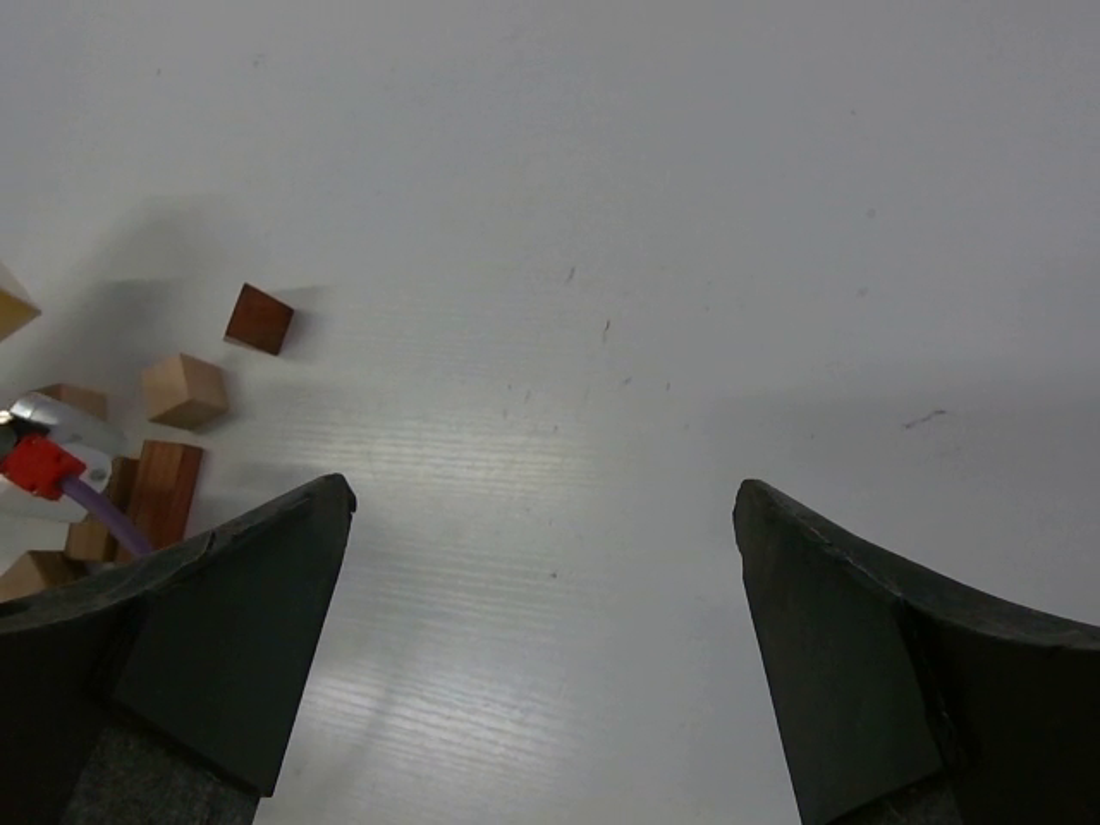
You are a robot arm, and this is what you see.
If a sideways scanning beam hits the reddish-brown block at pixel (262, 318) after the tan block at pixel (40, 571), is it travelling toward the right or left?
right
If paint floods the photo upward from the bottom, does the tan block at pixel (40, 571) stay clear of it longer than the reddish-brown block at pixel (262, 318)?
no
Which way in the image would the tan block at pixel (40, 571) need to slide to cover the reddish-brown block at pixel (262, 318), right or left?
right
